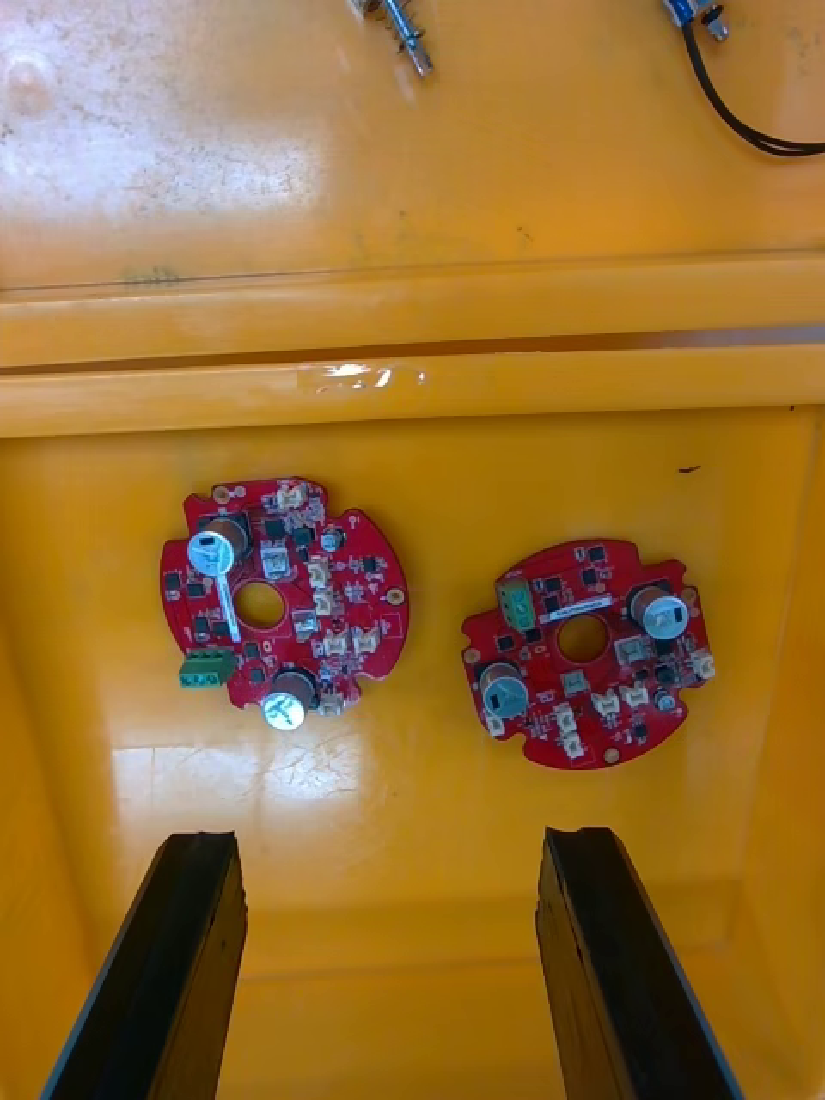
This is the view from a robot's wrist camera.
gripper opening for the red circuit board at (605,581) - 9.2 cm
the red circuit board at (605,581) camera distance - 25.2 cm
